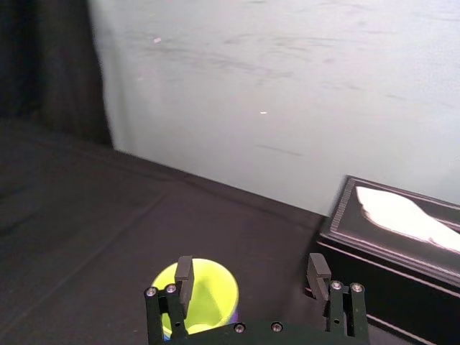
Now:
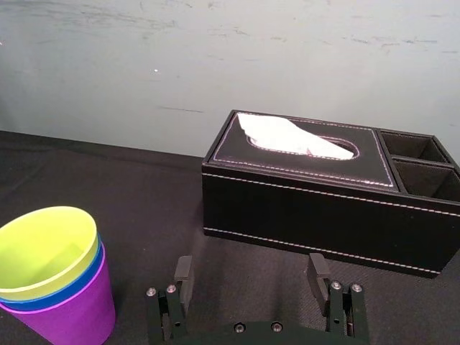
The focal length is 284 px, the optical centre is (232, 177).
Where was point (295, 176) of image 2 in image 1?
[418, 267]
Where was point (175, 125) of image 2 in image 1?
[271, 163]
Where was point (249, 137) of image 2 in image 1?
[367, 212]
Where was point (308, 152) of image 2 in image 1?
[431, 240]
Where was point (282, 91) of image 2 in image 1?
[389, 147]
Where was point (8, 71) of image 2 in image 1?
[141, 100]
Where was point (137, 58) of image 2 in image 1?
[249, 100]
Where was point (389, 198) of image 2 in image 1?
out of view
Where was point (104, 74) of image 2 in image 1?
[216, 110]
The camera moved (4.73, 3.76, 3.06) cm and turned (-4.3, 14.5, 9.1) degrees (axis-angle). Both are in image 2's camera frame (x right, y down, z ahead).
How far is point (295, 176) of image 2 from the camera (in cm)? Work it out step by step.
In image 1: (418, 267)
Lens distortion: small
Without the rotation = (418, 267) rotated by (4.3, -14.5, -9.1) degrees = (335, 214)
Shift in x = 335 - 295 = 40 px
Pixels from centre = 335 - 232 = 103 px
Depth = (focal length * move right - pixels from centre * move ahead) / shift = (284 * 4.73 - 103 * 3.06) / 40 = (1343.32 - 315.18) / 40 = 1028.14 / 40 = 25.7 cm
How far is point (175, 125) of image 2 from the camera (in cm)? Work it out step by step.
In image 1: (271, 163)
Lens distortion: small
Without the rotation = (271, 163) rotated by (4.3, -14.5, -9.1) degrees = (195, 141)
Shift in x = 195 - 175 = 20 px
Pixels from centre = 195 - 232 = -37 px
Depth = (focal length * move right - pixels from centre * move ahead) / shift = (284 * 4.73 - (-37) * 3.06) / 20 = (1343.32 - (-113.22)) / 20 = 1456.54 / 20 = 72.8 cm
